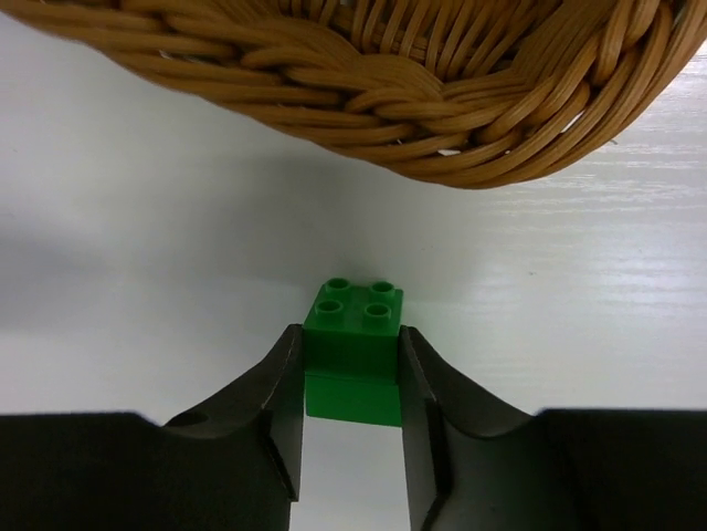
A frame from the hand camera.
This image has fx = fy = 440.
So how far away from us is the surface at (540, 258) in this picture?
0.149 metres.

Tell me if the surface at (407, 385) is nearer to the camera than 0.2 metres.
Yes.

Please report the distance between the lens and the surface at (674, 423).
0.033 metres.

